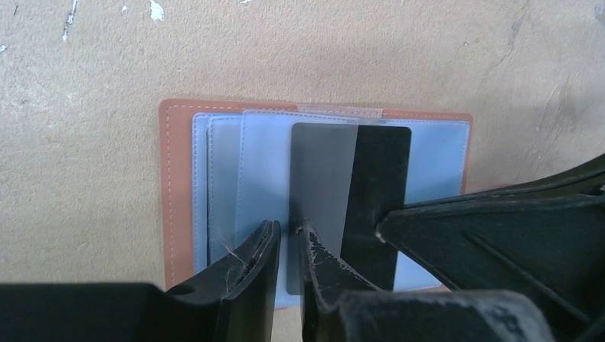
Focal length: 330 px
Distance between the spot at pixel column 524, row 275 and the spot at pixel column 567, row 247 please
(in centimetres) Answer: It's about 1.8 centimeters.
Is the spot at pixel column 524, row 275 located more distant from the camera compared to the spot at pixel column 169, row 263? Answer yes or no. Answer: No
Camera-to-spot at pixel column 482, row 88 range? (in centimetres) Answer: Estimated at 18.6 centimeters.
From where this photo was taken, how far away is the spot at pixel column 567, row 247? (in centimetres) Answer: 11.7 centimeters or so.
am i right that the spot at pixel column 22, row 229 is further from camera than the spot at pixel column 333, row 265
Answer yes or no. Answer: Yes
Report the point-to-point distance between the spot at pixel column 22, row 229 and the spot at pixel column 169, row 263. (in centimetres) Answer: Looks like 5.6 centimeters.
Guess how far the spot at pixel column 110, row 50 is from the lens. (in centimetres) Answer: It's about 12.4 centimeters away.
